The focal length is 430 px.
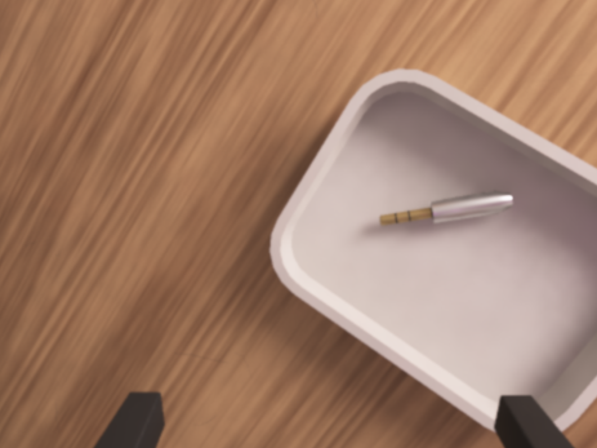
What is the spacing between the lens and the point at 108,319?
313mm

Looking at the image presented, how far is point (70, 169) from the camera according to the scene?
31.0 cm

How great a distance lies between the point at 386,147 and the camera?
255 millimetres

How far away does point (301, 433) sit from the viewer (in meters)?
0.29

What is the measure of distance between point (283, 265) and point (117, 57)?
0.611 ft

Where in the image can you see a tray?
[480, 278]

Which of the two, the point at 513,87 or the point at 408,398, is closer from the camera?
the point at 513,87

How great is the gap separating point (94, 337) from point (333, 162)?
0.22 metres

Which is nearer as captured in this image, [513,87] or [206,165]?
[513,87]

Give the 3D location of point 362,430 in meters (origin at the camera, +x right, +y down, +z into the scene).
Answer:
(0.042, 0.134, 0.276)

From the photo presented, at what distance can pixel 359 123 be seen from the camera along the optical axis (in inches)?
10.14

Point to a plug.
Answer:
[454,208]

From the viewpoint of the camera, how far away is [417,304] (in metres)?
0.26

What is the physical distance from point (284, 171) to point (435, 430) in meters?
0.19

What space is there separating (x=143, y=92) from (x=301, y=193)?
138 mm

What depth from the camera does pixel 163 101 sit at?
0.29 metres

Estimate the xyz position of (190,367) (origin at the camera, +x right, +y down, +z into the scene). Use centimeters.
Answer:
(-7.7, 10.1, 30.1)

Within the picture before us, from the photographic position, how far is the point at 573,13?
9.06 inches
